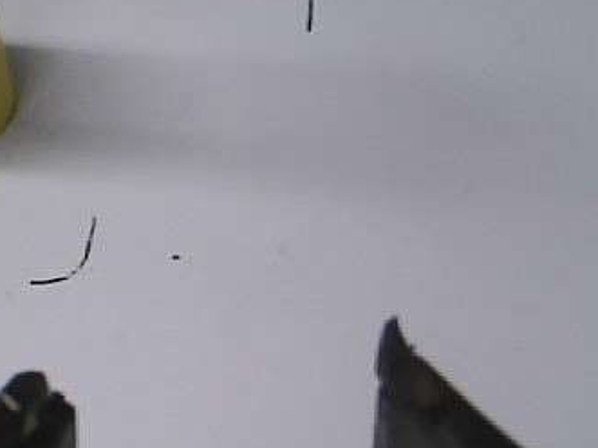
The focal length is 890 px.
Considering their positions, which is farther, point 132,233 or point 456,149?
point 456,149

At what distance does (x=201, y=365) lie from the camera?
32.7 cm

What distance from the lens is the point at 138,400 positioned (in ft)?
1.042

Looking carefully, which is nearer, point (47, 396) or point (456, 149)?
point (47, 396)

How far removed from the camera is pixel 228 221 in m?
0.355

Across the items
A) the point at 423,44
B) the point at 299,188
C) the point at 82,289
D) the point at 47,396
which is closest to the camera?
the point at 47,396

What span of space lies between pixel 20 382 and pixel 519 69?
34.0cm

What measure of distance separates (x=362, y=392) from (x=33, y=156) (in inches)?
6.35

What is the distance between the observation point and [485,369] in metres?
0.338

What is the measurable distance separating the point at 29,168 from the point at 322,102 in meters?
0.128

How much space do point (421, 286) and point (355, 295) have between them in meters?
0.026

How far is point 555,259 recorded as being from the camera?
36.3 centimetres

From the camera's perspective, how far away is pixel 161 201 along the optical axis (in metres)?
0.355

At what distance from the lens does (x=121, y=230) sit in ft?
1.140

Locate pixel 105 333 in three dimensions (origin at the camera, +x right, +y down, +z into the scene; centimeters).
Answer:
(-7.2, 4.1, 32.8)

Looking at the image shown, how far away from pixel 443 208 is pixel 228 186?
8.7 cm

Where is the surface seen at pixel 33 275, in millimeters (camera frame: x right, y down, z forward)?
(-102, 20, 335)

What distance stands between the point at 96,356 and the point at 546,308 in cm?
17.0

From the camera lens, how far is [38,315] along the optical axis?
328mm

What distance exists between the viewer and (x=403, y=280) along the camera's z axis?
0.351 metres

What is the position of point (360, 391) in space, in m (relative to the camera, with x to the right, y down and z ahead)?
(0.022, 0.060, 0.329)

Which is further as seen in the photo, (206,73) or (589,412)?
(206,73)

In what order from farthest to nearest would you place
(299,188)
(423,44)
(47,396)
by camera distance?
(423,44)
(299,188)
(47,396)
